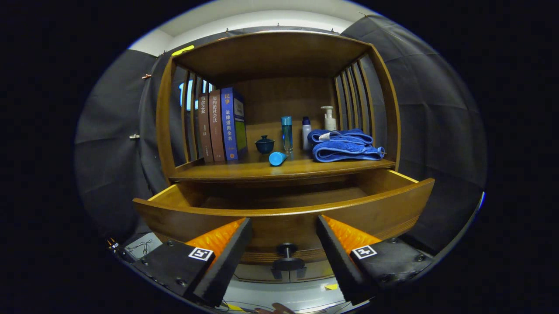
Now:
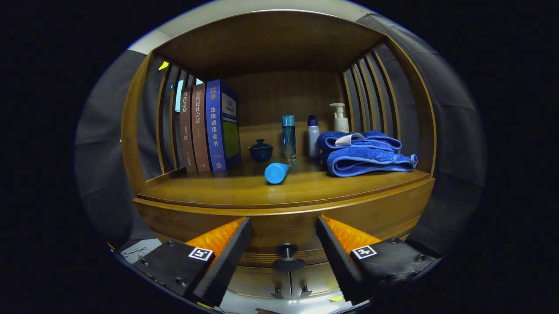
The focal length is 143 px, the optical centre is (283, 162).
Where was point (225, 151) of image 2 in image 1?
[237, 145]
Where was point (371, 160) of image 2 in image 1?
[344, 150]
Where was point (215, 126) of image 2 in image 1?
[229, 125]
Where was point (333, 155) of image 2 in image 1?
[317, 146]
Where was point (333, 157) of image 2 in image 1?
[316, 148]
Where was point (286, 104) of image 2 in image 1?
[285, 106]
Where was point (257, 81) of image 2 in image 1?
[260, 86]
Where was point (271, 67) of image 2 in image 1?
[273, 74]
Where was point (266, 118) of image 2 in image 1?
[269, 118]
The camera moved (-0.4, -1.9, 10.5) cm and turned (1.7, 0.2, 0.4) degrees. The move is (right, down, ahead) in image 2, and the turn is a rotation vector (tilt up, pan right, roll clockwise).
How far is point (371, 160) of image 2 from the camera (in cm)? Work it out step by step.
Same point in image 1: (344, 150)
Lens distortion: too large to triangulate
Depth ≈ 21.3 cm
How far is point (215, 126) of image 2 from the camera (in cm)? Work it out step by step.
Same point in image 1: (229, 125)
Lens distortion: too large to triangulate
Depth ≈ 31.9 cm
